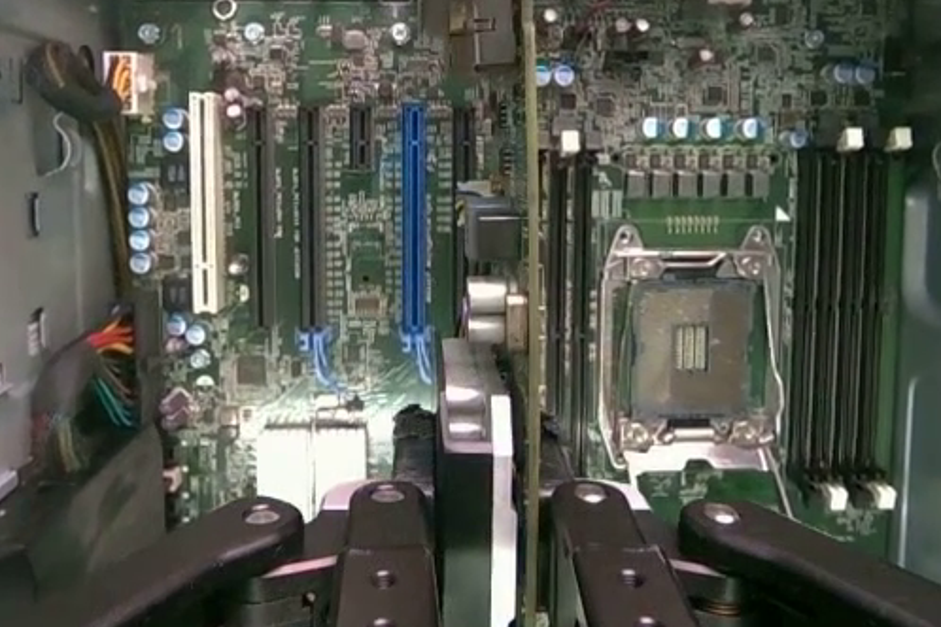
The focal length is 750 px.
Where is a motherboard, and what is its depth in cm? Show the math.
Pixel: (318, 159)
Opposite edges: (130, 219), (890, 251)
Span in pixels = √((890 − 130)² + (251 − 219)²) = 761 px
Real span ≈ 30.9 cm
Depth = focal length × real span / span in pixels = 750 × 30.9 / 761 = 30.5 cm
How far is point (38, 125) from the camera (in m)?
0.24
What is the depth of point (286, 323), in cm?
30.3
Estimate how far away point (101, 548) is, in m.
0.23
